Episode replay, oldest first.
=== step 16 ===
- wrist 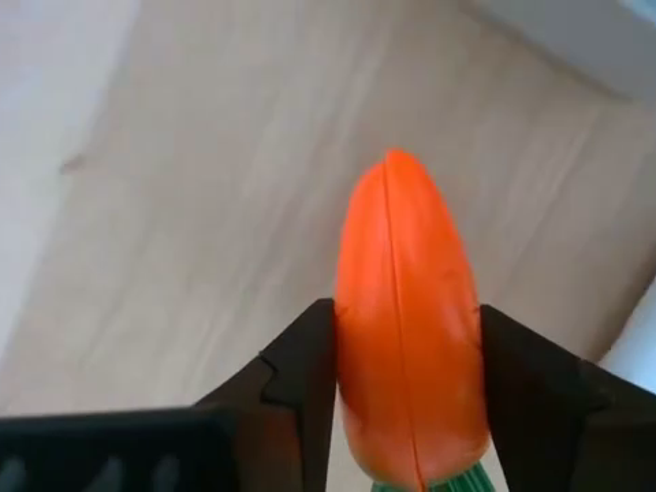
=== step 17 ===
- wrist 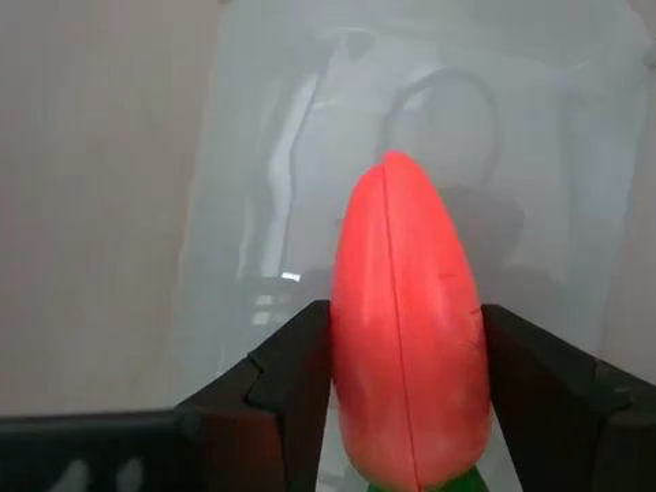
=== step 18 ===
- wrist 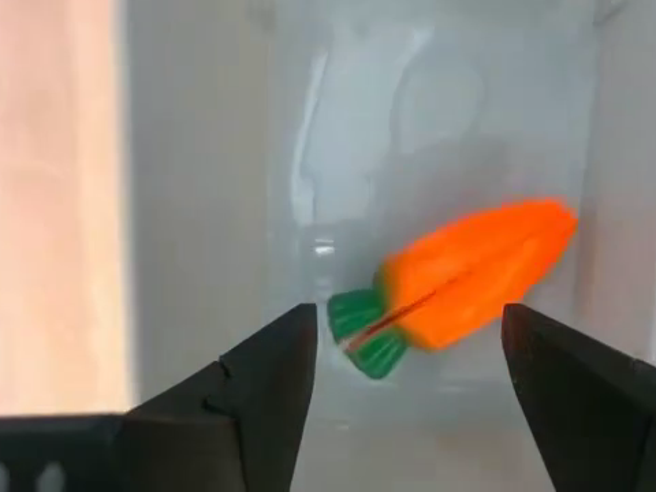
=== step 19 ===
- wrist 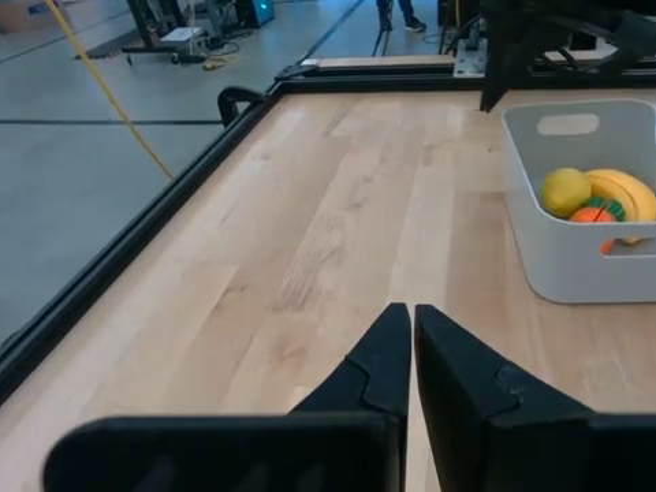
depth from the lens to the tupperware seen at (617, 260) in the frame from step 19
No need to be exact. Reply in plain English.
From the lens, the tupperware seen at (617, 260) in the frame from step 19 is about 278 millimeters away.
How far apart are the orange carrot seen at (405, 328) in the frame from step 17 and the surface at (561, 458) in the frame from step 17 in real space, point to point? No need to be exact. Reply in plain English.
Measured point to point, the orange carrot seen at (405, 328) in the frame from step 17 and the surface at (561, 458) in the frame from step 17 are 35 millimeters apart.
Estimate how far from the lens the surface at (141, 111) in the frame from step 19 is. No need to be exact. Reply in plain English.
Along the camera's viewing axis, the surface at (141, 111) in the frame from step 19 is 3608 millimeters out.
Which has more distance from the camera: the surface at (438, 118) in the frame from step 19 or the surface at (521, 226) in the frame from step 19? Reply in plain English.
Of the pair the surface at (521, 226) in the frame from step 19 and the surface at (438, 118) in the frame from step 19, the one farther out is the surface at (438, 118) in the frame from step 19.
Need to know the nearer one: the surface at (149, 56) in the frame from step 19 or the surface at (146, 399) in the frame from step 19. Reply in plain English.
Comparing the surface at (149, 56) in the frame from step 19 and the surface at (146, 399) in the frame from step 19, the smaller distance from the camera belongs to the surface at (146, 399) in the frame from step 19.
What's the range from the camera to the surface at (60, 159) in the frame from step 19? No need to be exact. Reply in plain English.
Judging by eye, the surface at (60, 159) in the frame from step 19 is 3097 millimeters from the camera.
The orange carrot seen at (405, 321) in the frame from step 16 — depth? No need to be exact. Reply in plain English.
The camera is separated from the orange carrot seen at (405, 321) in the frame from step 16 by 91 millimeters.
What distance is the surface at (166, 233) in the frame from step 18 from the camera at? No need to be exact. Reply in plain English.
The camera sees the surface at (166, 233) in the frame from step 18 at a depth of 199 millimeters.
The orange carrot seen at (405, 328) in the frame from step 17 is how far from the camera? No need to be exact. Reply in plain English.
The orange carrot seen at (405, 328) in the frame from step 17 is at a depth of 87 millimeters.
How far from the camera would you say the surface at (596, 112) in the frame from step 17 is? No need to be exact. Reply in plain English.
The surface at (596, 112) in the frame from step 17 is at a depth of 115 millimeters.
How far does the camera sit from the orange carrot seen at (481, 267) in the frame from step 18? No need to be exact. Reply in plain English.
Relative to the camera, the orange carrot seen at (481, 267) in the frame from step 18 sits at a depth of 141 millimeters.
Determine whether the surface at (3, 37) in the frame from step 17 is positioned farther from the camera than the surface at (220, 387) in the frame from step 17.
Yes
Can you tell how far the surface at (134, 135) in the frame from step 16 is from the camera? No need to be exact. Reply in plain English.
The distance between the camera and the surface at (134, 135) in the frame from step 16 comes out to 148 millimeters.
